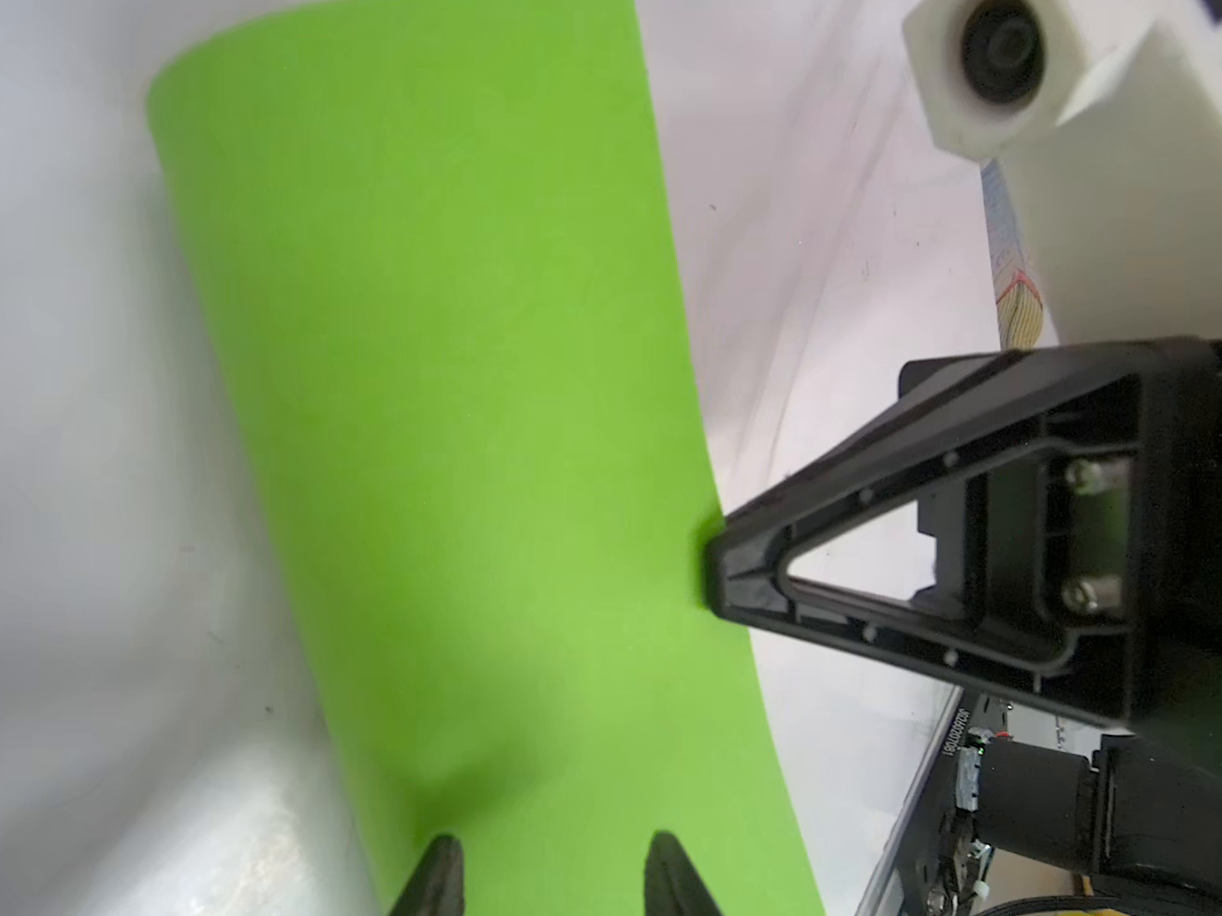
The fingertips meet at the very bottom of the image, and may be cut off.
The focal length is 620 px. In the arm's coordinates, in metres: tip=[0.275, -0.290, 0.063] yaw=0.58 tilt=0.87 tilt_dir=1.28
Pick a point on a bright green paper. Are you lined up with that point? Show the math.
Bright green paper: at (413, 167)
Where the gripper would land if lowered straight down: (479, 839)
Offset right in the image ≈ -0.019 m
Offset up in the image ≈ 0.101 m
Image right, in the arm's axes = (cos(yaw), sin(yaw)) = (cos(0.58), sin(0.58)) = (0.836, 0.548)
Image up, in the arm's axes = (-sin(yaw), cos(yaw)) = (-0.548, 0.836)
Move = offset right × image right + offset up × image up = -0.019 × (0.836, 0.548) + 0.101 × (-0.548, 0.836) = (-0.071, 0.074) m
Goal = tip + move = (0.275, -0.290) + (-0.071, 0.074) = (0.204, -0.216) m
Length of the move = √((-0.071)² + 0.074²) = 0.103 m
Lined up (within 0.02 m)? 0.103 ≥ 0.02, so no
